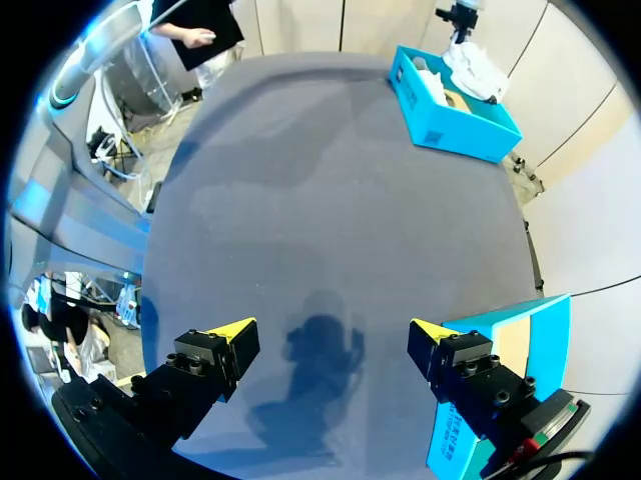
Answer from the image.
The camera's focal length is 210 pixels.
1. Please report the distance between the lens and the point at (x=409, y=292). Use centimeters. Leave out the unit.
35.6
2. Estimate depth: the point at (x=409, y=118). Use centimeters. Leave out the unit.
45.4
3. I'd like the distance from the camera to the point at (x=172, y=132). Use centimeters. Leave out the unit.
141.8
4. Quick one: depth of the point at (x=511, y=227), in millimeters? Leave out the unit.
407
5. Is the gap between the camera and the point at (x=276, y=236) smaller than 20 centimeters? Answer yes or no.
No
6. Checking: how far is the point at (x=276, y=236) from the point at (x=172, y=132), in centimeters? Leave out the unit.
216.2
